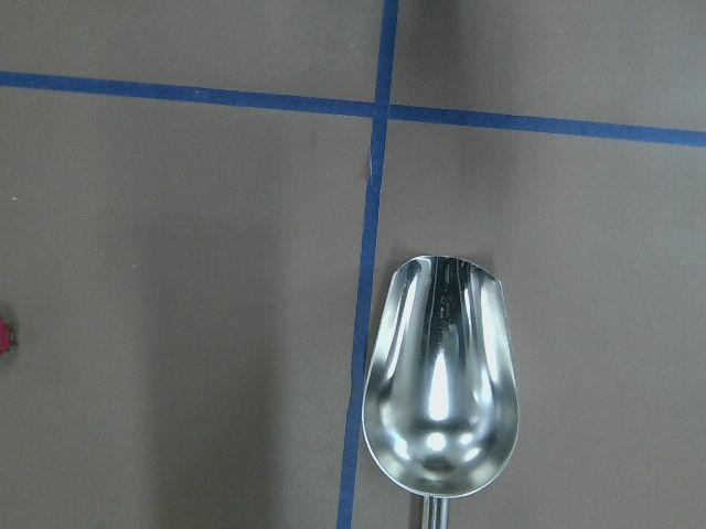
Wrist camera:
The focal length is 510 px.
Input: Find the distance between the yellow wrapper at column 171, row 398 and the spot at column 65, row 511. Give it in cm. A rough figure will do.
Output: no yellow wrapper visible
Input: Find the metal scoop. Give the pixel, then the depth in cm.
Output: column 442, row 374, 33 cm
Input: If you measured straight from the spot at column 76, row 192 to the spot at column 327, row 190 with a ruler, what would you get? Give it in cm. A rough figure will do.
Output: 17
